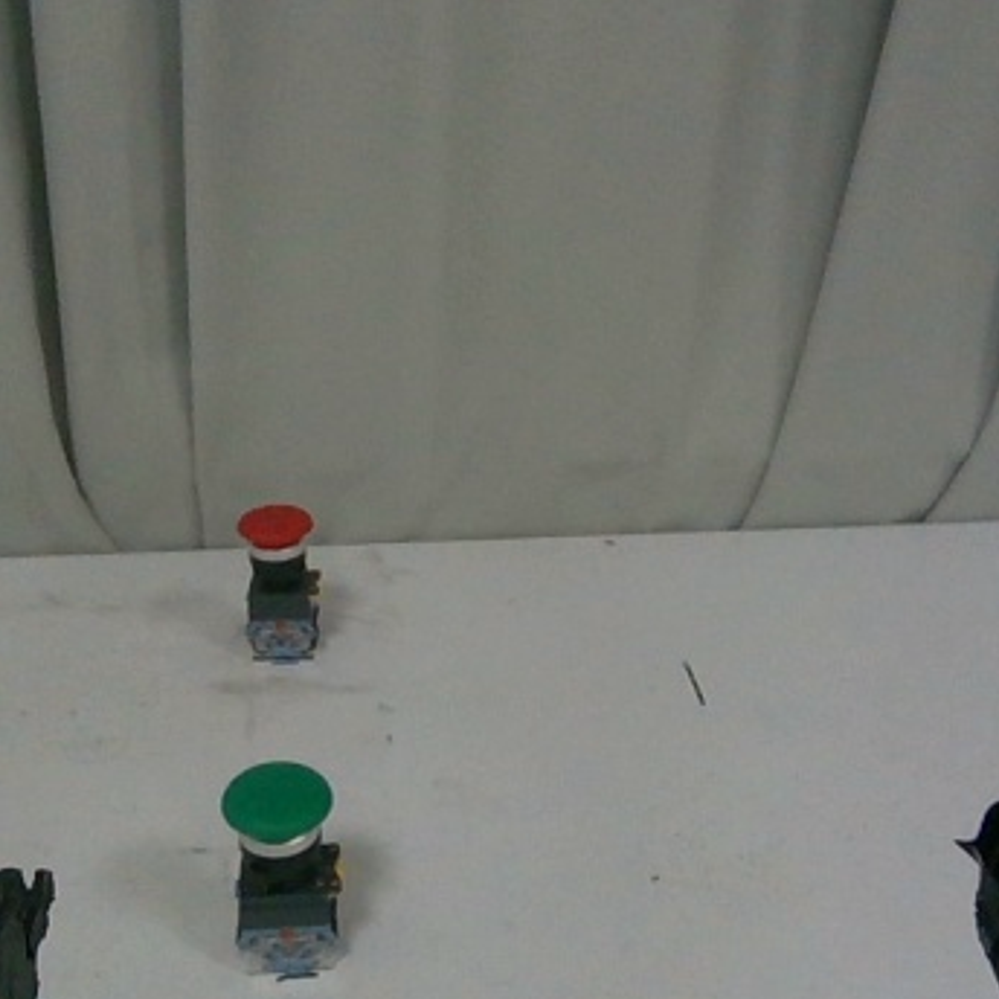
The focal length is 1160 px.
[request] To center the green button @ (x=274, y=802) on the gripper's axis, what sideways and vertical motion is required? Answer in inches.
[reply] Move 1.7 inches left and 7.5 inches down.
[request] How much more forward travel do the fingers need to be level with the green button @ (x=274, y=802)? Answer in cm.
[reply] Estimated 24.1 centimeters.
